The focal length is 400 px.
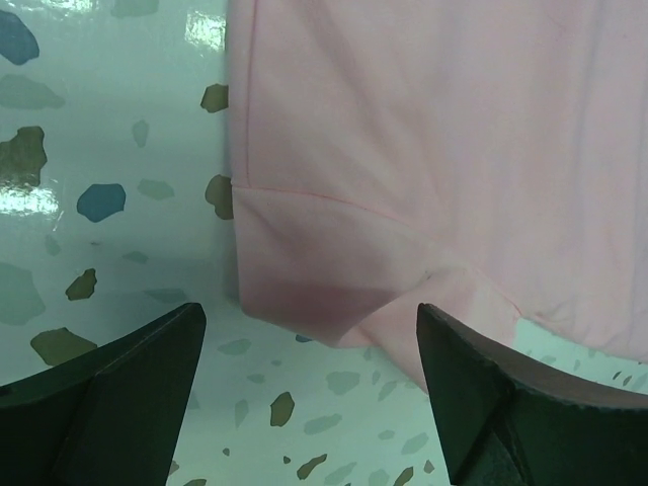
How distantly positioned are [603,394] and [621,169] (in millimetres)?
218

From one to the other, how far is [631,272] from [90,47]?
332 millimetres

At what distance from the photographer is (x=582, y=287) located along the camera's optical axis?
0.840 feet

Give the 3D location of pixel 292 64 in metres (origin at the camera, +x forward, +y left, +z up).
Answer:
(0.140, 0.014, 0.065)

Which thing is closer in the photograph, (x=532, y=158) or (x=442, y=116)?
(x=442, y=116)

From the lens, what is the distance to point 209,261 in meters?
0.15

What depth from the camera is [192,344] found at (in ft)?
0.45

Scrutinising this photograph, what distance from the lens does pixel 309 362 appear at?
18.9cm

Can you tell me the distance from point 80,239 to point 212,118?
0.199 feet

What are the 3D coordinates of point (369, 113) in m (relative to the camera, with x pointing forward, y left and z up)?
(0.158, -0.015, 0.053)

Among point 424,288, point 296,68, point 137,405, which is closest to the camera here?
point 137,405

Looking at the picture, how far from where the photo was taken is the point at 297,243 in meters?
0.16

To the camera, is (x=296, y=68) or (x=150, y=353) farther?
(x=296, y=68)

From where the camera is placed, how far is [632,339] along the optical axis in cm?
30.6

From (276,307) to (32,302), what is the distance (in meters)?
0.09

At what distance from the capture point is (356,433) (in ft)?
0.72

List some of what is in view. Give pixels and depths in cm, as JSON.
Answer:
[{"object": "sleeve hem", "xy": [324, 263], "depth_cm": 16.6}]

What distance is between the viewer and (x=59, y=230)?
12.9 cm
